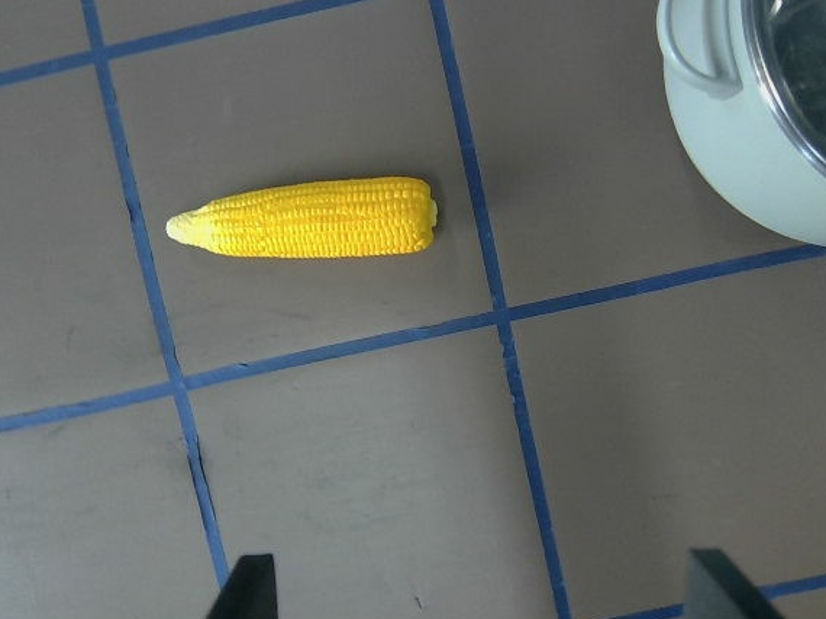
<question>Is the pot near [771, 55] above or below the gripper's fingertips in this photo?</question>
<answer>above</answer>
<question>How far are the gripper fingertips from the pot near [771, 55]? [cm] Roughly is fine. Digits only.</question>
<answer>30</answer>
